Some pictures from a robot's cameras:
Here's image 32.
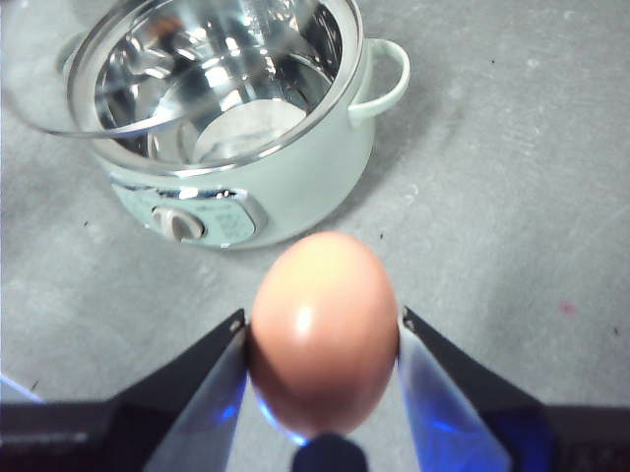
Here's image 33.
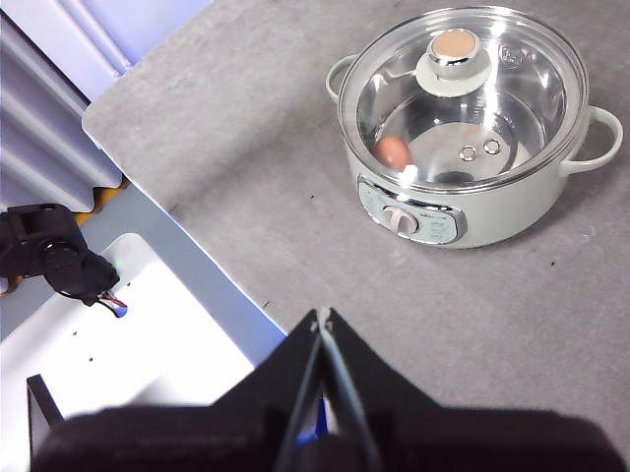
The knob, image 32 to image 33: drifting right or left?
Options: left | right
right
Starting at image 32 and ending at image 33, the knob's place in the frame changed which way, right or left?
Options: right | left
right
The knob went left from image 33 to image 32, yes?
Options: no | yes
yes
